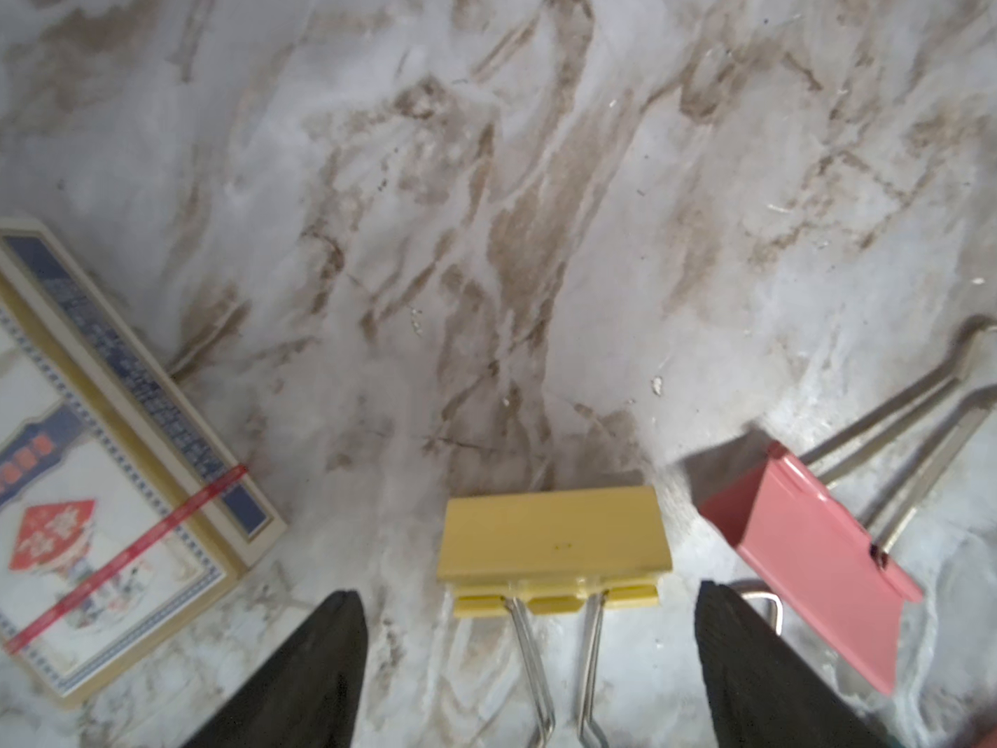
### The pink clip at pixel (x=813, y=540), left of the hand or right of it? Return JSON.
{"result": "right"}

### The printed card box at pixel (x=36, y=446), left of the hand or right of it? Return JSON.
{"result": "left"}

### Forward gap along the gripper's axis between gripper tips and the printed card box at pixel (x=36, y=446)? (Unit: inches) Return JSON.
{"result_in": 0.6}

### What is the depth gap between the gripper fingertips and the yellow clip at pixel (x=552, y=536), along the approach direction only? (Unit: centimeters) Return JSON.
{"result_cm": 1.3}

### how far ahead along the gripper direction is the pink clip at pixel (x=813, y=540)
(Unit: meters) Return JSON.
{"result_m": 0.013}

